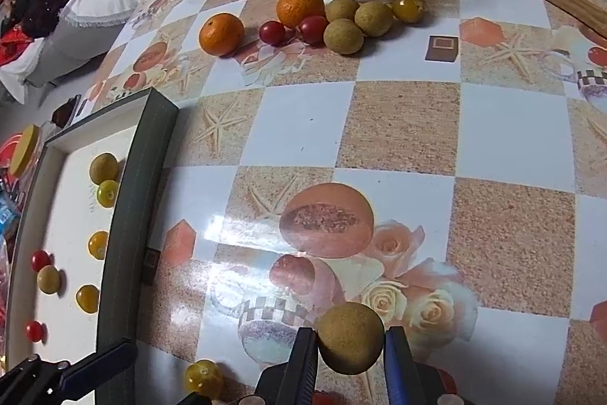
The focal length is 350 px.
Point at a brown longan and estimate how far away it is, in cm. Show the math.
Location: (350, 338)
Edges: (338, 304), (364, 371)
Span in the image = √((364 - 338)² + (371 - 304)²) = 72 px
Actual span ≈ 2.5 cm
Distance = focal length × actual span / span in the image = 350 × 2.5 / 72 = 12.2 cm
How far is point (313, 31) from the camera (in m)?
0.205
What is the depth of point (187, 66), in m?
0.260
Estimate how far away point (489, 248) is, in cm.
15.8
